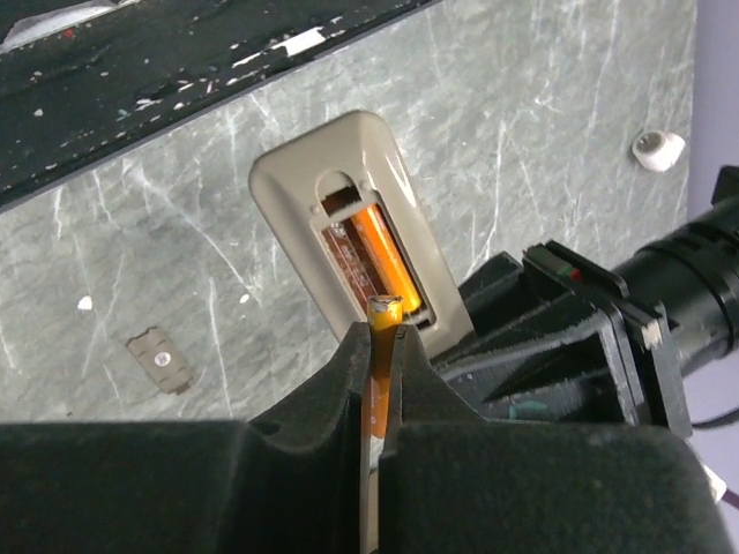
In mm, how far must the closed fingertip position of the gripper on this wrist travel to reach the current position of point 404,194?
48

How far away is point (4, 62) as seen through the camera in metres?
0.274

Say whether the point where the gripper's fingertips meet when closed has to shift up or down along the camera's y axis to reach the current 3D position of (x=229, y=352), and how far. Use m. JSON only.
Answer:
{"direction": "down", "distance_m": 0.043}

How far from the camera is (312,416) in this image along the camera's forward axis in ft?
0.273

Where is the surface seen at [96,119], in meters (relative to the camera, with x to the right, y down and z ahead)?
(-0.161, -0.093, 0.305)

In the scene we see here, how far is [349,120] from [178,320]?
273mm

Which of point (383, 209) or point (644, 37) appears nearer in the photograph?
point (383, 209)

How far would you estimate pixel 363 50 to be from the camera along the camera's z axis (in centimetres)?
36.9

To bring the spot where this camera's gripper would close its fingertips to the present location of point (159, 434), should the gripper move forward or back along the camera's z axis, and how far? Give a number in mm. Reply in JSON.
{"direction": "back", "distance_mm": 115}

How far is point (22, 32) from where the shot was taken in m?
0.271

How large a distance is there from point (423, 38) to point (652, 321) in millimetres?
308

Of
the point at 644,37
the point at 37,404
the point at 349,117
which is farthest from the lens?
the point at 644,37

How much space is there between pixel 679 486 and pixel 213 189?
0.357 m

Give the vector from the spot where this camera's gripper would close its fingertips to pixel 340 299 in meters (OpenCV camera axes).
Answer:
(-0.015, -0.010, 0.025)

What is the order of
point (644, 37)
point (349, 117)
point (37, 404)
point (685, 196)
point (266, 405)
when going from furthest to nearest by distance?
point (685, 196) → point (644, 37) → point (266, 405) → point (37, 404) → point (349, 117)

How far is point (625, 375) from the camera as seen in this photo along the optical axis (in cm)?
17.9

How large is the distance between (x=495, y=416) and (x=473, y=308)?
45 millimetres

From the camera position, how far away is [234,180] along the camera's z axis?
0.360m

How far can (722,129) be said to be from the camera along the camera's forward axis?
2.073 ft

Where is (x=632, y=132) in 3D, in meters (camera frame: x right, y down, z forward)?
(0.308, -0.170, 0.564)

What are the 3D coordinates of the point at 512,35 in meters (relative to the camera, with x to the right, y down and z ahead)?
(0.125, -0.213, 0.429)

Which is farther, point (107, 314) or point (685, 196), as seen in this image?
point (685, 196)

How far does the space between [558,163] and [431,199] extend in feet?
0.545

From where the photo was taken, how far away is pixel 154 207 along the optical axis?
34.1cm

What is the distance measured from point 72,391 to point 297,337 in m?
0.166

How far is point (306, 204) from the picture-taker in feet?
0.520

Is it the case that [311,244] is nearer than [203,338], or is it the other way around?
[311,244]
